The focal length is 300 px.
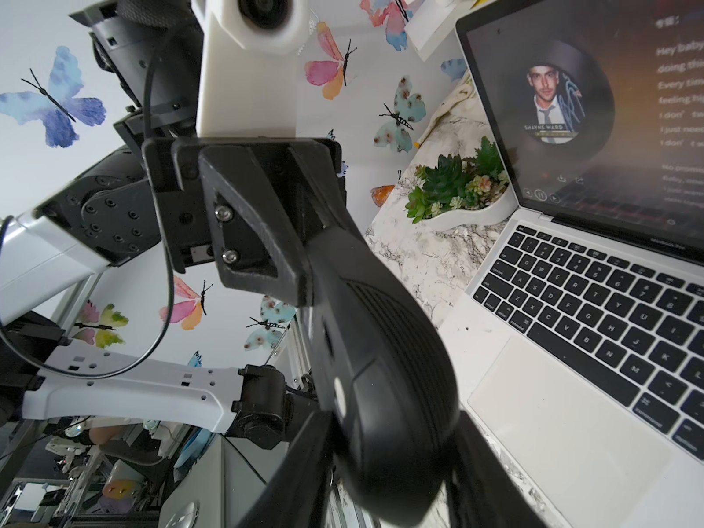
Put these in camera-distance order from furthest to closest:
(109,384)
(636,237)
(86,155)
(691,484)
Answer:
1. (86,155)
2. (109,384)
3. (636,237)
4. (691,484)

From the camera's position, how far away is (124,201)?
0.659 feet

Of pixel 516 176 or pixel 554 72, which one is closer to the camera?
pixel 554 72

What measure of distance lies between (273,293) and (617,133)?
252mm

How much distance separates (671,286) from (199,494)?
0.866m

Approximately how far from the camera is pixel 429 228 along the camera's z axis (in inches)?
18.76

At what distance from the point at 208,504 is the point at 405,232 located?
647 mm

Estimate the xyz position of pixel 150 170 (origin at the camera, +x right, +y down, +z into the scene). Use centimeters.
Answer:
(-8.8, -3.9, 14.0)

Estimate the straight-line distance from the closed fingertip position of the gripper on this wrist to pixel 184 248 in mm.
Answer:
133

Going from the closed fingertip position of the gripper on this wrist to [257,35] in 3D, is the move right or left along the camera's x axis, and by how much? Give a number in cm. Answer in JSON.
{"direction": "left", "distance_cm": 5.0}

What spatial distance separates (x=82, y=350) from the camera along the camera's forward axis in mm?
357

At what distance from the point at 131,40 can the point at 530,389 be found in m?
0.362

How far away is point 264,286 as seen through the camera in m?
0.128

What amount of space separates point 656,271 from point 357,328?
0.285 metres

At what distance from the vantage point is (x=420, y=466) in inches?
2.51

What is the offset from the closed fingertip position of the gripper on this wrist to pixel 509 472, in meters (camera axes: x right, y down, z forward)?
(0.127, 0.124, 0.157)

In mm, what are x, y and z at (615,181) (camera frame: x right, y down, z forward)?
(214, -62, 217)

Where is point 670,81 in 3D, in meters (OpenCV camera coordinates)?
(0.181, -0.097, 0.149)

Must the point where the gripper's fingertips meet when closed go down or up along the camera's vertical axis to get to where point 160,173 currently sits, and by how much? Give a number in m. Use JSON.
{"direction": "up", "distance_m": 0.089}

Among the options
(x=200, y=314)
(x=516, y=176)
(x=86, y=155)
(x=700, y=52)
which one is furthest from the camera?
(x=200, y=314)

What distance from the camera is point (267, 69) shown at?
0.136 metres

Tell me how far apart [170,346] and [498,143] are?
0.729m

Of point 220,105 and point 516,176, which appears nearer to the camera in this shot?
point 220,105

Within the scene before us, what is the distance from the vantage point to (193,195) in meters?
0.146

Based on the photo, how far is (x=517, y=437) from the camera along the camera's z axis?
25.1 centimetres

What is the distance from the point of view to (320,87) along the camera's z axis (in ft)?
1.951

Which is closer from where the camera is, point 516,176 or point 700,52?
point 700,52
